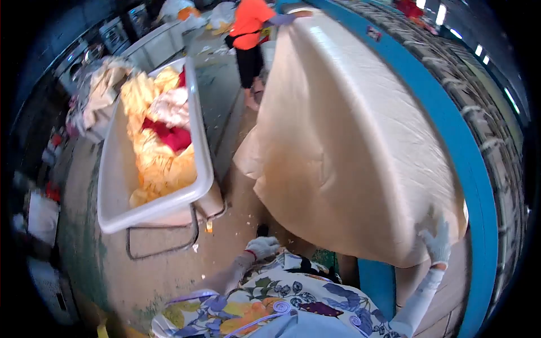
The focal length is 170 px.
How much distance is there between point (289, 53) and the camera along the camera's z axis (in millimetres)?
1387

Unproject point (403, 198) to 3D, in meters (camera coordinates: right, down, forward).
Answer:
(0.398, 0.098, 0.407)

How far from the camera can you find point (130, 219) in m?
0.596

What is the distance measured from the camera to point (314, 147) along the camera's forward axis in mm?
1538

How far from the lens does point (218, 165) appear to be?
1575 millimetres

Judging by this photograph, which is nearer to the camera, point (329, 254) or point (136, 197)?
point (136, 197)

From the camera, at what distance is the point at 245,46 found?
1.171 m

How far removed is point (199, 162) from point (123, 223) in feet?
1.798

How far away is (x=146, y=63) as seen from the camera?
2.007 meters

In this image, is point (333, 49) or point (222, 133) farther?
point (222, 133)

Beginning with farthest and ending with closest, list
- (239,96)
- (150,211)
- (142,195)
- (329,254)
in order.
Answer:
(239,96)
(329,254)
(142,195)
(150,211)

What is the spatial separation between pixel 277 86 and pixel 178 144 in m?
1.095

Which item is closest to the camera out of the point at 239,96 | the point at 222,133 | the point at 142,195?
the point at 142,195

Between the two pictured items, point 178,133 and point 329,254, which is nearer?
point 178,133

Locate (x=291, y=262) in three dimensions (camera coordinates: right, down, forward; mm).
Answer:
(54, 276, 432)

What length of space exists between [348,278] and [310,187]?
3.375ft

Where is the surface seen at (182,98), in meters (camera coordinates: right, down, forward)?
(-0.635, -0.478, 1.038)

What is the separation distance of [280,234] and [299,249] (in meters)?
0.194

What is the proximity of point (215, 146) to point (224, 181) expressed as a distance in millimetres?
370

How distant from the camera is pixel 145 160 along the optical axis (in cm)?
89.2

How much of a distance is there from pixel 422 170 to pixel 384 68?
0.529m

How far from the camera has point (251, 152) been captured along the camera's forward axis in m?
1.618

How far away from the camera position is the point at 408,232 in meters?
0.371
